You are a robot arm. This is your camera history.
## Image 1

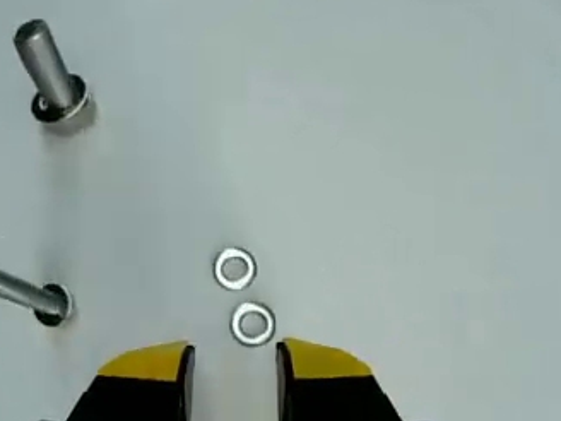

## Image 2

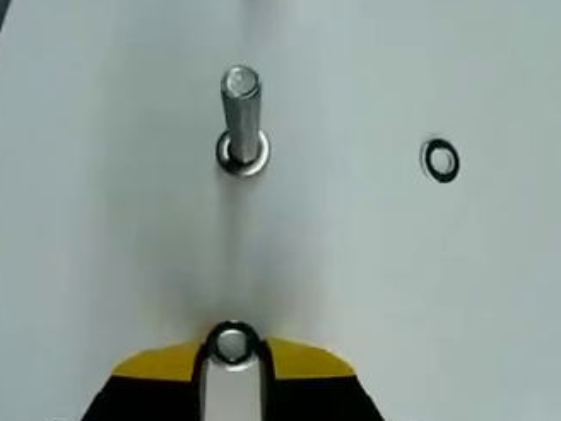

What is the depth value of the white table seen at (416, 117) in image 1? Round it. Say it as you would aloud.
Twenty-one centimetres.
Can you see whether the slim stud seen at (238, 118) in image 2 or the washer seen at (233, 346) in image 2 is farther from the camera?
The washer.
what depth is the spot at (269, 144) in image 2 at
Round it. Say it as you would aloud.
Fourteen centimetres.
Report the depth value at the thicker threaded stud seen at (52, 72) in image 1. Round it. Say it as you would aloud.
Fourteen centimetres.
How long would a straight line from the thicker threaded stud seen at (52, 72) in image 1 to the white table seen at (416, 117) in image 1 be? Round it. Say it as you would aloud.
Twenty-one centimetres.
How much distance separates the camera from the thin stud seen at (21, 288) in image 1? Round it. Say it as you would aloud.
Ten centimetres.
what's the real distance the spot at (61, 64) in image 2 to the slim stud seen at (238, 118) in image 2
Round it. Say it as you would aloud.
Eleven centimetres.
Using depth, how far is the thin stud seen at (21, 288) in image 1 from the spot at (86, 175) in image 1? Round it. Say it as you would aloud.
Nine centimetres.
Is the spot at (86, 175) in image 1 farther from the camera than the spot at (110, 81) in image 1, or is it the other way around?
The spot at (110, 81) in image 1.
